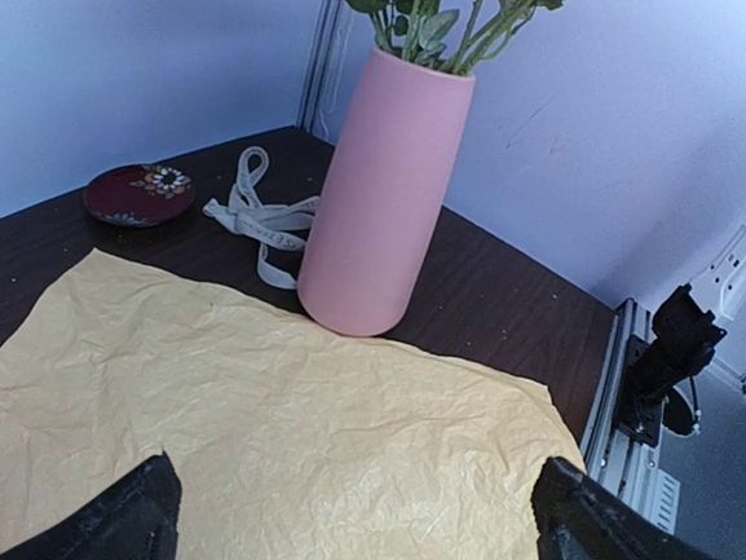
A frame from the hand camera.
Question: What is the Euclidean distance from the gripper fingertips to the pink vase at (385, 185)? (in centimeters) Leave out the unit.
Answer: 27.6

